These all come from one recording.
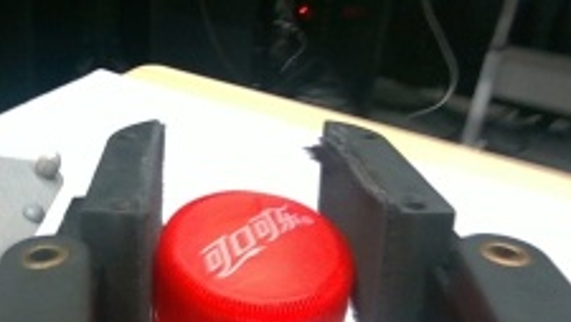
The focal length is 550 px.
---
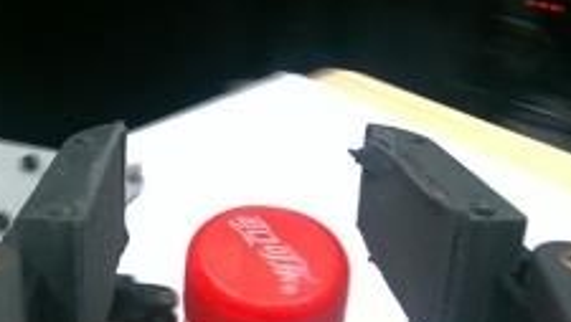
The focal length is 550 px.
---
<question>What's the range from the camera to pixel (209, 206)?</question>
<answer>0.5 metres</answer>
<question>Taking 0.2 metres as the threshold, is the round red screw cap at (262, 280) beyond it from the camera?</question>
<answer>no</answer>
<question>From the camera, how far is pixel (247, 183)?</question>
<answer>0.5 metres</answer>
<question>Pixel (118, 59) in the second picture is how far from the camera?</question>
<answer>1.2 metres</answer>
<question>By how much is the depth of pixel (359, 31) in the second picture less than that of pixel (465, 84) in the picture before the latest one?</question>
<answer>0.5 metres</answer>
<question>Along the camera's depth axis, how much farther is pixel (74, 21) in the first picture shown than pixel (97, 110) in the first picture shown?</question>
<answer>0.9 metres</answer>
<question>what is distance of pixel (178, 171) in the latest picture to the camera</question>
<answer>0.5 metres</answer>
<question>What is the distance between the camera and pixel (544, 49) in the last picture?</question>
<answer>1.8 metres</answer>
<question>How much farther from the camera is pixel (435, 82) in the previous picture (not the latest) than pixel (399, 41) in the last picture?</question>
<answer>0.6 metres</answer>
